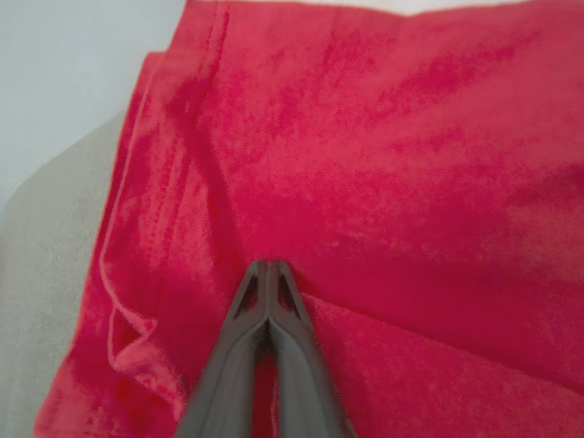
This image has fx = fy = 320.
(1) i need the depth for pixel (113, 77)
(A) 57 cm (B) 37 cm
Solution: A
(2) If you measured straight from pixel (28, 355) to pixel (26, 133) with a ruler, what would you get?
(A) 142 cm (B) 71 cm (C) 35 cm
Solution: B
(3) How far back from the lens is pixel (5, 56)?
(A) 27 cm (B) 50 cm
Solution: B
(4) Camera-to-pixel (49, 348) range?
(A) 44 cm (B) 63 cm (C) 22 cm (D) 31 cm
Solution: C
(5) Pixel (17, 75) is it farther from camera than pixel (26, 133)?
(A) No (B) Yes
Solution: A
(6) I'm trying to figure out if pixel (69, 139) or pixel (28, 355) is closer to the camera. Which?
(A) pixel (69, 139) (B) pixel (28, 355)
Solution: B
